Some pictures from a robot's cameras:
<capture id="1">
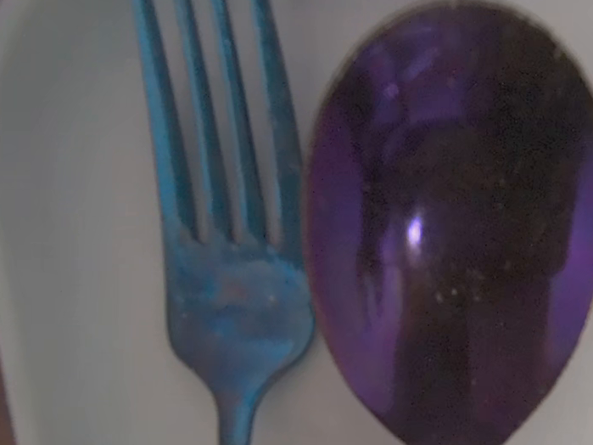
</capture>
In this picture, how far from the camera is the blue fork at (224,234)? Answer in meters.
0.099 m

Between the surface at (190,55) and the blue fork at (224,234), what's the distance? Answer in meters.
0.026 m

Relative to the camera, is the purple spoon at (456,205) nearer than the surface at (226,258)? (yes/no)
Yes

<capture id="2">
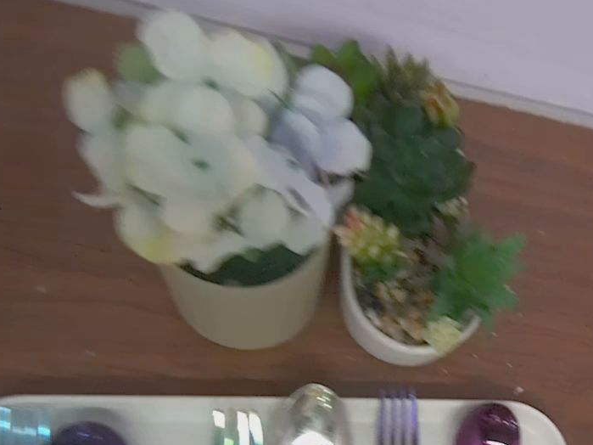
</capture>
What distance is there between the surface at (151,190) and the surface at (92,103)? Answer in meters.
0.036 m

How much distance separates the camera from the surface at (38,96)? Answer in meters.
0.397 m

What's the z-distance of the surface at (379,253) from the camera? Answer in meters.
0.273 m

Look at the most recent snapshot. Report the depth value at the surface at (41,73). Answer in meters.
0.405 m

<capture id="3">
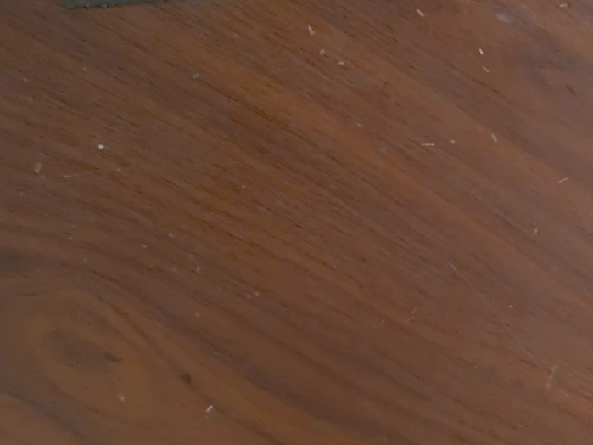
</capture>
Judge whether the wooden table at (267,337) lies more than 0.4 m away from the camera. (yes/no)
No

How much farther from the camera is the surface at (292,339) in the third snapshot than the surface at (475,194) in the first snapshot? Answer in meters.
0.135 m

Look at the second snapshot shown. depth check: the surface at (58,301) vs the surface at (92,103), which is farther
The surface at (58,301)

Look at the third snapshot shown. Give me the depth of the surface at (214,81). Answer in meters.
0.247 m

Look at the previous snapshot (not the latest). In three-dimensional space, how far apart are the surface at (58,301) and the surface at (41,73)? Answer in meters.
0.136 m

